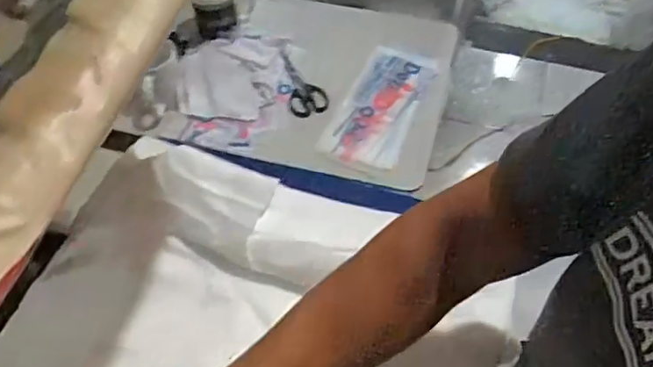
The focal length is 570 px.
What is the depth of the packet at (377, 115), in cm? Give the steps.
Edges: (404, 52), (351, 163)
Physical size ~ 20.7 cm
Size in pixels = sqrt((404 - 351)**2 + (163 - 52)**2) = 123 px
Depth = focal length * physical size / size in pixels = 570 * 20.7 / 123 = 95.9 cm
